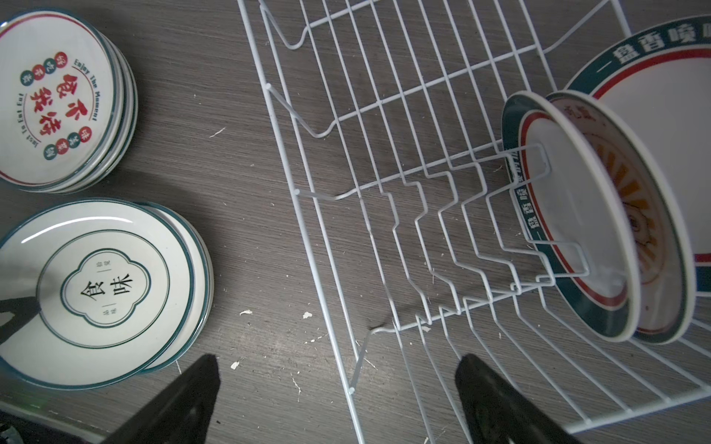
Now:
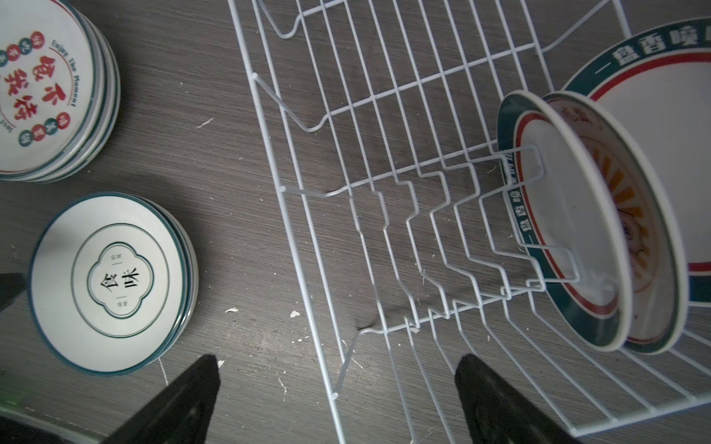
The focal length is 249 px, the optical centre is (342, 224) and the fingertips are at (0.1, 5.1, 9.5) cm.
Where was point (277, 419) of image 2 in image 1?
[292, 419]
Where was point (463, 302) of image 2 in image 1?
[473, 299]
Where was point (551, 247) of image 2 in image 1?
[559, 243]
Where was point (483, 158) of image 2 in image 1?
[488, 157]
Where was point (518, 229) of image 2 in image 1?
[526, 226]
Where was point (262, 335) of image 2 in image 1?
[276, 336]
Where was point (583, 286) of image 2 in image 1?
[592, 279]
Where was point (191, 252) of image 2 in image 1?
[207, 256]
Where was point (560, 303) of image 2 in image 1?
[570, 298]
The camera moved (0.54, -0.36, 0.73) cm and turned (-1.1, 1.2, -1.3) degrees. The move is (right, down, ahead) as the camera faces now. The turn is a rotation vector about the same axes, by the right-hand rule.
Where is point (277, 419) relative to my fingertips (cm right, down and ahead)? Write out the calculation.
In image 1: (292, 419)
Lens distortion: small
Without the rotation = (292, 419) rotated by (1.1, -1.2, 1.3) degrees = (283, 411)
Disparity in y = 411 - 419 = -8 px, too small to triangulate
Depth ≈ 29.2 cm
Right of the camera ≈ -7.5 cm
Down from the camera ≈ 21.4 cm
From the fingertips = (right, down, depth) - fingertips = (-7.5, 21.4, 29.2) - (0.1, 5.1, 9.5) = (-7.6, 16.3, 19.7) cm
Would the fingertips close on that exact spot? no
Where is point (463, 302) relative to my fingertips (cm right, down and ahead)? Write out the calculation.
In image 1: (473, 299)
Lens distortion: small
Without the rotation = (473, 299) rotated by (1.1, -1.2, 1.3) degrees = (464, 296)
Disparity in y = 296 - 302 = -6 px, too small to triangulate
Depth ≈ 24.0 cm
Right of the camera ≈ 11.7 cm
Down from the camera ≈ 7.0 cm
From the fingertips = (right, down, depth) - fingertips = (11.7, 7.0, 24.0) - (0.1, 5.1, 9.5) = (11.6, 1.9, 14.5) cm
Would the fingertips close on that exact spot? no
